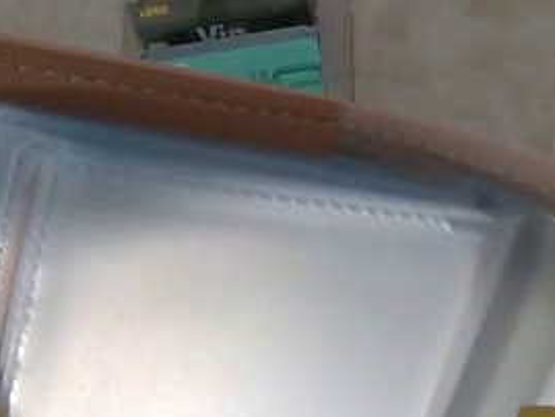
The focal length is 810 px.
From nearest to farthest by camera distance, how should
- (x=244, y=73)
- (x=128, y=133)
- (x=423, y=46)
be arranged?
1. (x=128, y=133)
2. (x=244, y=73)
3. (x=423, y=46)

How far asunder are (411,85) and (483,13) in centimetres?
5.2

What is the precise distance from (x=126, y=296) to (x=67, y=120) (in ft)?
0.073

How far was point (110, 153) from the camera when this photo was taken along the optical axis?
0.091 metres

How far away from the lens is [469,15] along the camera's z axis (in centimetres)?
40.3

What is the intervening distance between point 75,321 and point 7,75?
0.030 metres

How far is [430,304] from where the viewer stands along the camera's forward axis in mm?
105

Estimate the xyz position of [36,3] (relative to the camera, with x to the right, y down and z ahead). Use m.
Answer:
(-0.153, -0.130, 0.500)

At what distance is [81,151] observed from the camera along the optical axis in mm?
91

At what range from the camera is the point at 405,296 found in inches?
4.08

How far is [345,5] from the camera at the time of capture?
0.415 meters

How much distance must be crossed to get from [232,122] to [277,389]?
0.035 m

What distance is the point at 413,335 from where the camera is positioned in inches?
4.17

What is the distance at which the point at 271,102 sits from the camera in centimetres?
9.5

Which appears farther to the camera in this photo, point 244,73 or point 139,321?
point 244,73

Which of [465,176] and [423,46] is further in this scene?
[423,46]

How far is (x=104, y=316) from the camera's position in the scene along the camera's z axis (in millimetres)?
97

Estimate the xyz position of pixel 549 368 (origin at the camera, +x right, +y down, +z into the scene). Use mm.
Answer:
(36, 21, 109)

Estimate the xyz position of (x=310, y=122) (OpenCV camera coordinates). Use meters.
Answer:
(0.004, -0.010, 0.096)

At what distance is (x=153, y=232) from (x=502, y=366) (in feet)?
0.164

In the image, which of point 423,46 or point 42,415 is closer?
point 42,415

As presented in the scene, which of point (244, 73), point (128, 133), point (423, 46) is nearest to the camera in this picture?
point (128, 133)

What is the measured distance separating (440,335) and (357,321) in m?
0.012
